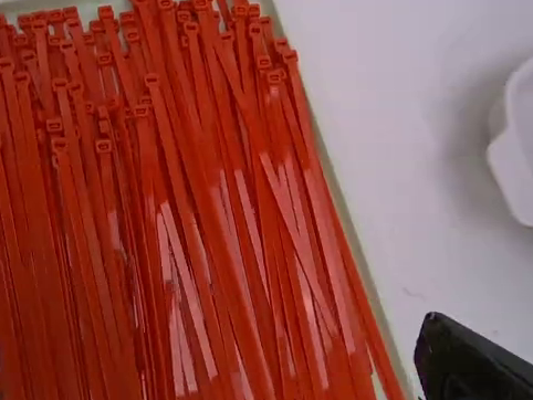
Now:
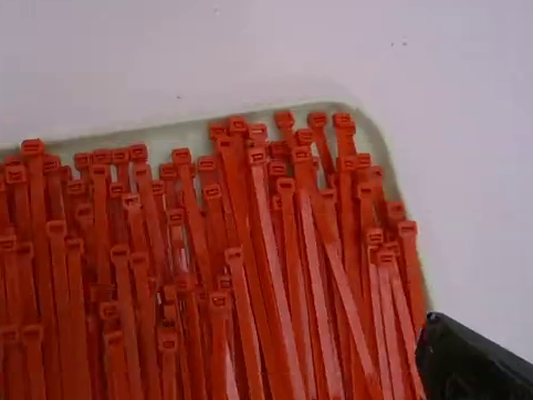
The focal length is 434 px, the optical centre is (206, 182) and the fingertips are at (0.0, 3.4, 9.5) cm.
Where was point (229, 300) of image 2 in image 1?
[150, 112]
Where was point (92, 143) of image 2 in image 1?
[31, 4]
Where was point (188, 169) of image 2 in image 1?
[112, 22]
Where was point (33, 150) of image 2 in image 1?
out of view
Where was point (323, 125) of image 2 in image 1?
out of view
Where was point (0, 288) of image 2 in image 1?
out of view
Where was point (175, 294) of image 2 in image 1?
[106, 111]
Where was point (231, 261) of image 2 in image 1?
[150, 84]
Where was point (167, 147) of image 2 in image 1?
[94, 8]
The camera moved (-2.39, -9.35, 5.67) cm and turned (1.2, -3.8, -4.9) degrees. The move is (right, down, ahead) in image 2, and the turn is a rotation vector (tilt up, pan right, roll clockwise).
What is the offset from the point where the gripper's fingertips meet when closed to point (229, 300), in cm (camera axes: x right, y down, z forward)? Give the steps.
Same point in image 1: (150, 112)
Lens distortion: small
Corrected for the turn = (150, 112) rotated by (-1.2, 3.8, 4.9) degrees = (185, 118)
Disparity in y = 118 − 300 = -182 px
Pixels from centre = 118 − 182 = -64 px
Depth = (focal length × move down − pixels from centre × move ahead) / disparity = (434 × (-9.35) − (-64) × 5.67) / (-182) = (-4057.9 − (-362.88)) / (-182) = -3695.02 / (-182) = 20.3 cm
Right of the camera = (x − centre x) × depth / focal length = (229 − 206) × 20.3 / 434 = 1.1 cm
Down from the camera = (y − centre y) × depth / focal length = (300 − 182) × 20.3 / 434 = 5.5 cm
From the fingertips = (right, down, depth) − fingertips = (1.1, 5.5, 20.3) − (0.0, 3.4, 9.5) = (1.1, 2.1, 10.8) cm
Would closing now pinch that exact spot? no
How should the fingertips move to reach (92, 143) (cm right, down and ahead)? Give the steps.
Same point in image 1: (31, 4)
Lens distortion: small
Corrected for the turn = (31, 4) rotated by (-1.2, 3.8, 4.9) degrees = (80, 6)
Disparity in y = 6 − 143 = -137 px
Pixels from centre = 6 − 182 = -176 px
Depth = (focal length × move down − pixels from centre × move ahead) / disparity = (434 × (-9.35) − (-176) × 5.67) / (-137) = (-4057.9 − (-997.92)) / (-137) = -3059.98 / (-137) = 22.3 cm
Right of the camera = (x − centre x) × depth / focal length = (92 − 206) × 22.3 / 434 = -5.9 cm
Down from the camera = (y − centre y) × depth / focal length = (143 − 182) × 22.3 / 434 = -2.0 cm
From the fingertips = (right, down, depth) − fingertips = (-5.9, -2.0, 22.3) − (0.0, 3.4, 9.5) = (-5.9, -5.4, 12.8) cm
Would closing now pinch that exact spot? no
